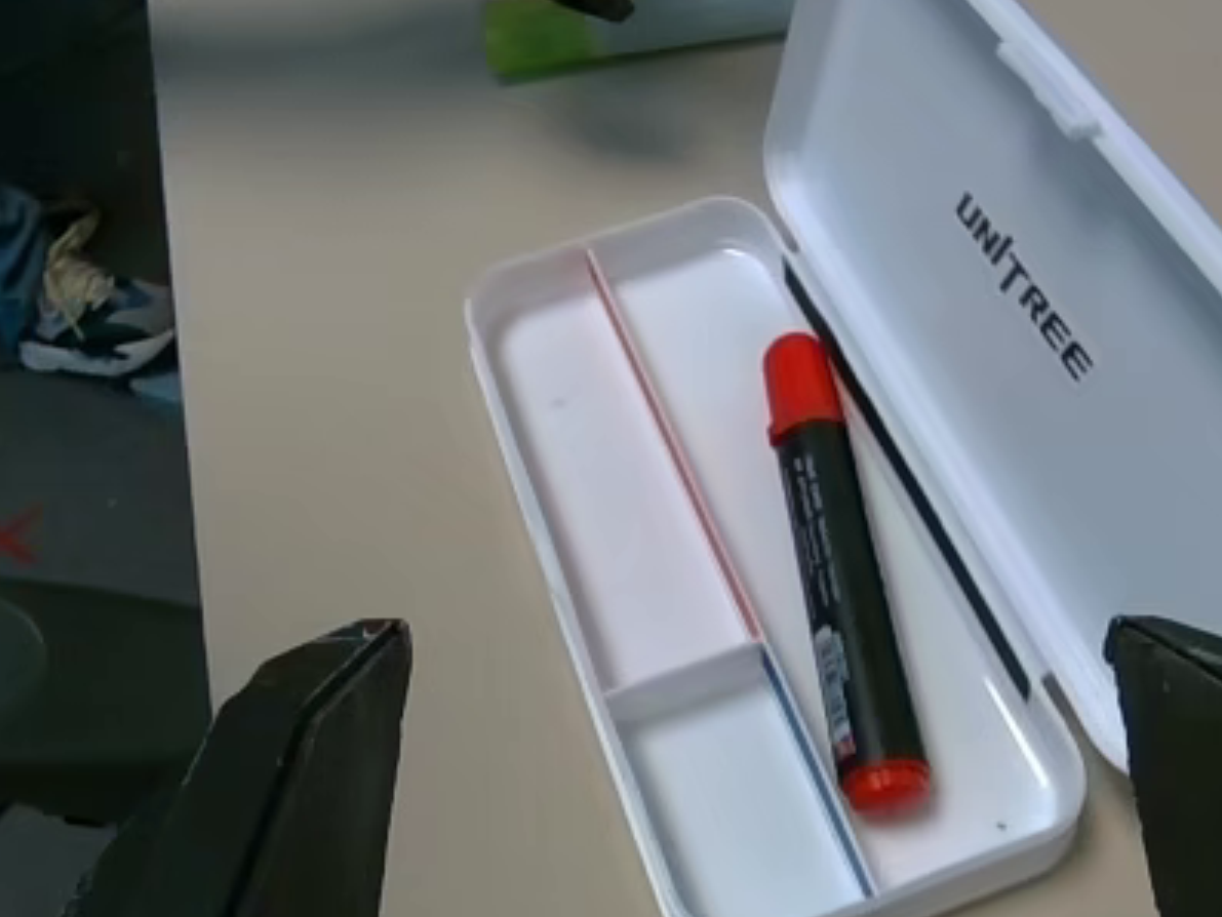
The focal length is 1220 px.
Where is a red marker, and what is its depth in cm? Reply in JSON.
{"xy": [863, 687], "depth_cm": 24.5}
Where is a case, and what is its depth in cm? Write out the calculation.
Position in the image: (1103, 426)
Edge pixels: (586, 693), (1171, 179)
Apparent size = sqrt((1171 - 586)^2 + (693 - 179)^2) = 779 px
Physical size ≈ 14.9 cm
Depth = focal length * physical size / apparent size = 1220 * 14.9 / 779 = 23.3 cm
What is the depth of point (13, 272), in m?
1.369
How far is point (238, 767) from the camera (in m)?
0.090
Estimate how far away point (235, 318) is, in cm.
34.4
